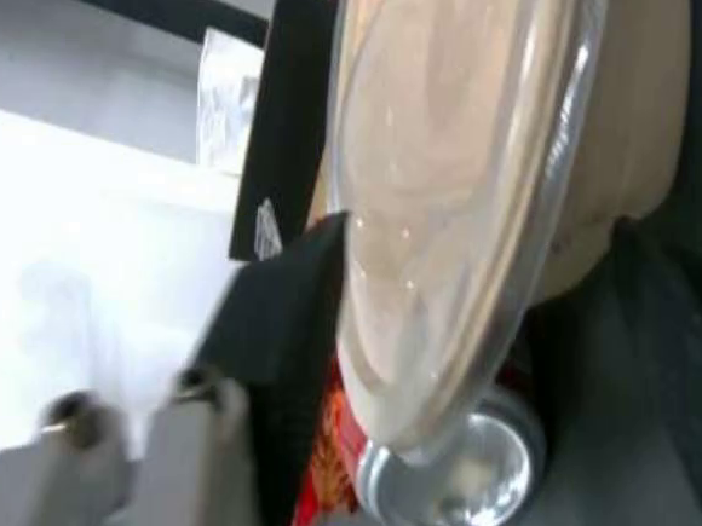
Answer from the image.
farther from lens, point column 293, row 171 or point column 638, row 507: Point column 293, row 171
distance from camera to point column 414, row 422: 4.9 in
point column 473, row 370 distance from viewpoint: 4.6 in
point column 654, row 99 to point column 620, row 201 dist: 0.8 in
point column 654, row 99 depth from viewpoint: 5.0 in
point column 492, row 321 depth (from camera): 4.5 in
